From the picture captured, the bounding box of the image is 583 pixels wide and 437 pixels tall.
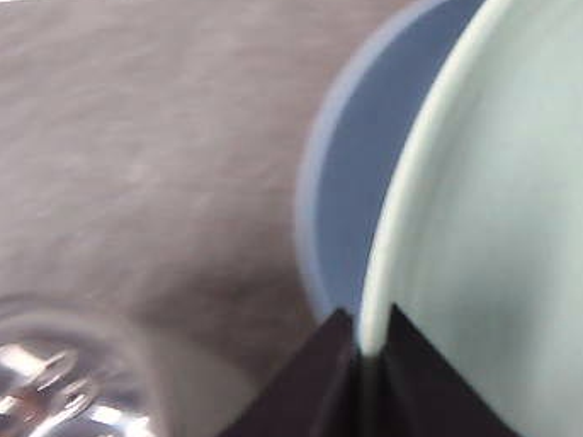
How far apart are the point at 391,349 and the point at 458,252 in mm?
38

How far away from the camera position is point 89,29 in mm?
765

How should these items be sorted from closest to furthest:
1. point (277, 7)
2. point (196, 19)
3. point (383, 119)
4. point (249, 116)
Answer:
point (383, 119)
point (249, 116)
point (277, 7)
point (196, 19)

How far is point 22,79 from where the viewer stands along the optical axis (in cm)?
78.0

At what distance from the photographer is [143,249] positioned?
0.59 meters

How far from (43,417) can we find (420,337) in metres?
0.39

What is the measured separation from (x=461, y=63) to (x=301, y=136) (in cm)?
45.4

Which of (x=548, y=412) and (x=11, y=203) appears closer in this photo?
(x=548, y=412)

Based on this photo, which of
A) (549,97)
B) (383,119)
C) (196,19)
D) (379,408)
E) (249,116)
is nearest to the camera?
(379,408)

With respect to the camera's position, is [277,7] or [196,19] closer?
[277,7]

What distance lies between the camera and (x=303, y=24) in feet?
2.02

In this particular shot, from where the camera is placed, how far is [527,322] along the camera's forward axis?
0.504ft

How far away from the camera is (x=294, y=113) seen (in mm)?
578

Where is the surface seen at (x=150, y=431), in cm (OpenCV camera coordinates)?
(-6.1, 9.3, 35.7)

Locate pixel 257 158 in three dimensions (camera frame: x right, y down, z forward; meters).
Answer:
(-0.025, -0.044, 0.577)

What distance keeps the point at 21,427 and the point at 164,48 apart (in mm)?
357

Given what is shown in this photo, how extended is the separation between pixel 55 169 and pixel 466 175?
0.60 m

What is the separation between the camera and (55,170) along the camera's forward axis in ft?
2.26

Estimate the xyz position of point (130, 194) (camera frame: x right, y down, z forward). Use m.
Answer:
(-0.128, -0.020, 0.628)

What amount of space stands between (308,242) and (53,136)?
1.504ft

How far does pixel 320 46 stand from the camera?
59.5cm

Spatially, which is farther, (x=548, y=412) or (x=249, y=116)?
(x=249, y=116)

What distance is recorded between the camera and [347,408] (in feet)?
0.35
